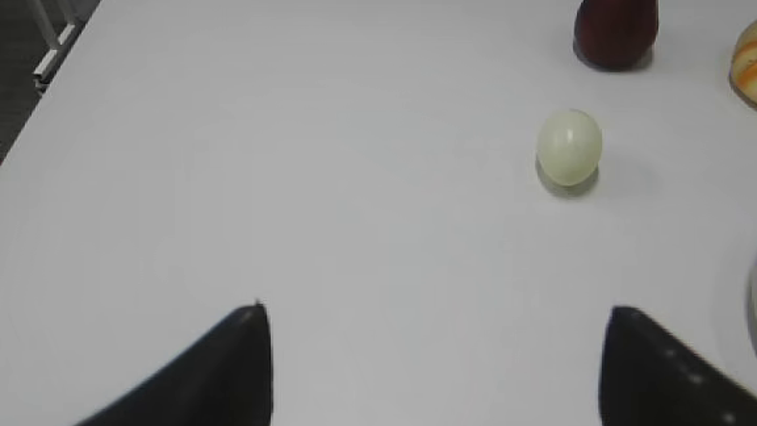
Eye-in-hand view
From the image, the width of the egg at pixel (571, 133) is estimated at 4.5 centimetres.
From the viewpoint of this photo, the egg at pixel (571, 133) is 46.4 centimetres away.
